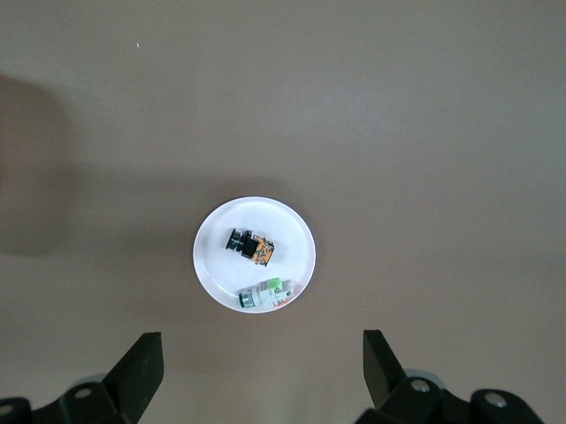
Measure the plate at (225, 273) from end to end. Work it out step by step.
True span ~ 18.5 cm
Endpoints: (193, 255), (315, 255)
Span in the image = 315 - 193 = 122 px
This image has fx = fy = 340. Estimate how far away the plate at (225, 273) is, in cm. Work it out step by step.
Depth = focal length * true span / span in the image = 340 * 18.5 / 122 = 51.6 cm
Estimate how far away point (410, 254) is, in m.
0.54
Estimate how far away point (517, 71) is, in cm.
49.3
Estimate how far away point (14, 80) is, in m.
0.47
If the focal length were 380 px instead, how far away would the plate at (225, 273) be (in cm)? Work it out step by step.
Depth = focal length * true span / span in the image = 380 * 18.5 / 122 = 57.6 cm
